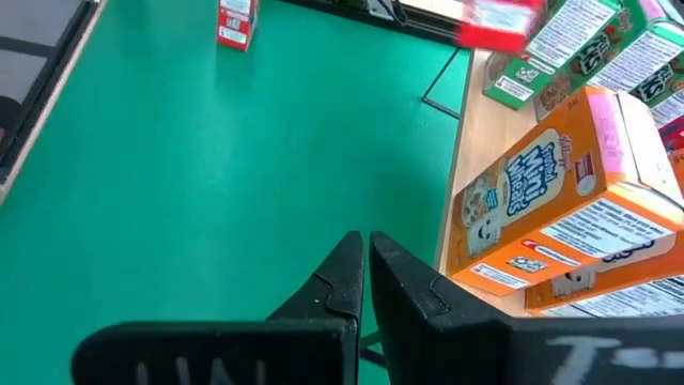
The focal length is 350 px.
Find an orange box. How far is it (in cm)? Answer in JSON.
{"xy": [573, 199], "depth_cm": 15.6}
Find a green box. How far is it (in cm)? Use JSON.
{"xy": [518, 75], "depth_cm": 33.4}
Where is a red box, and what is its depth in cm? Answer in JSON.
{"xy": [241, 17], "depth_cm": 45.2}
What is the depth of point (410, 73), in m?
0.59
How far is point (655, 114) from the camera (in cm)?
32.1
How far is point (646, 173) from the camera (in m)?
0.14
